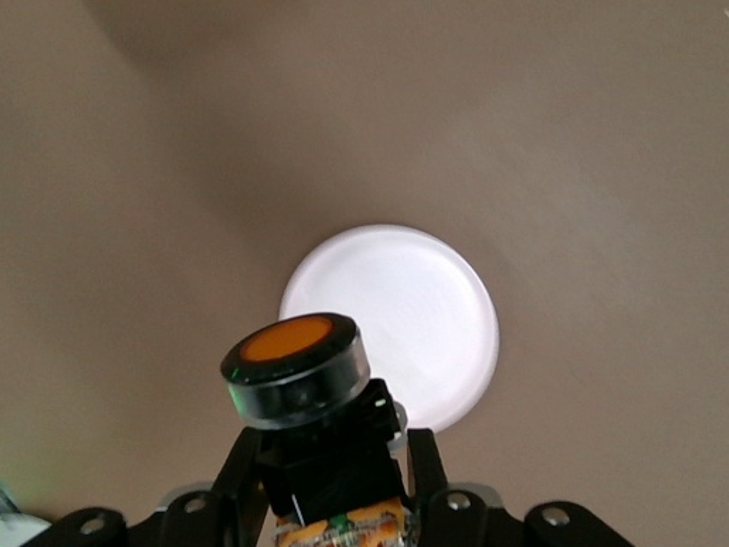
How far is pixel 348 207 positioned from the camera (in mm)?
472

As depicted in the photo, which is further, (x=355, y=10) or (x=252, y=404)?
(x=355, y=10)

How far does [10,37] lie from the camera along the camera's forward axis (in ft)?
1.588

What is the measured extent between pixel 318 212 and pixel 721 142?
33.4cm

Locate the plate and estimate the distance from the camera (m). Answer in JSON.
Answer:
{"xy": [448, 304], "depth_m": 0.470}

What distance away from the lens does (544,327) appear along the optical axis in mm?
468

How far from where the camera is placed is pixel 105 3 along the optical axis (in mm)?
470

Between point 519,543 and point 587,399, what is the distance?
403 millimetres

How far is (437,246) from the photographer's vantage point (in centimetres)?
45.8

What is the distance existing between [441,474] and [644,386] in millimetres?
404

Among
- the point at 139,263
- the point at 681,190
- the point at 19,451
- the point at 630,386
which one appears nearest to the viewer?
the point at 681,190

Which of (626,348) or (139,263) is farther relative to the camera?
(139,263)

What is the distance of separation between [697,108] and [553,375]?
9.76 inches

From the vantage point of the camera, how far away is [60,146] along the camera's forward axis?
0.494 metres

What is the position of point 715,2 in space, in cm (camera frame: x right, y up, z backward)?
(27.5, 21.2, -41.3)

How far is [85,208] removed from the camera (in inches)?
19.69

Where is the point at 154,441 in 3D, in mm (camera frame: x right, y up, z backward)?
(-200, -160, -528)

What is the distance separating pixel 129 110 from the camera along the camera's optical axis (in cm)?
48.2

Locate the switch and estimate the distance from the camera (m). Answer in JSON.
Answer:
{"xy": [297, 365], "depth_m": 0.125}
